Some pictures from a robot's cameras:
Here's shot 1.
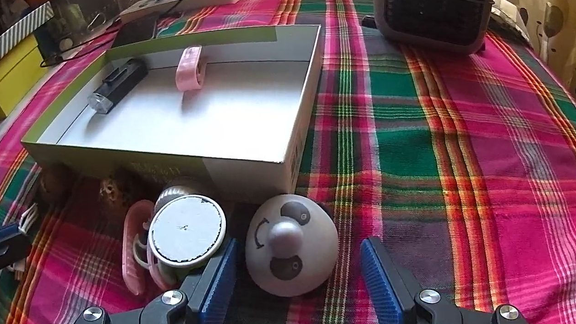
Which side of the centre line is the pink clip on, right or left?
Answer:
Left
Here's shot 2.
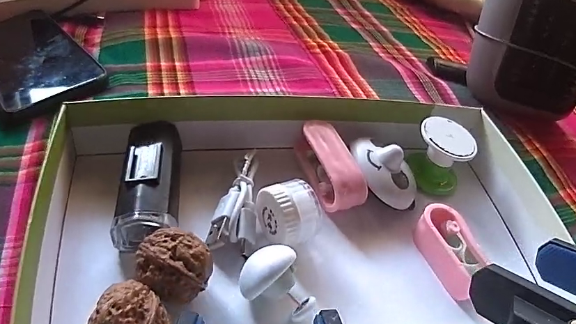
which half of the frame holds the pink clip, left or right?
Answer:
Right
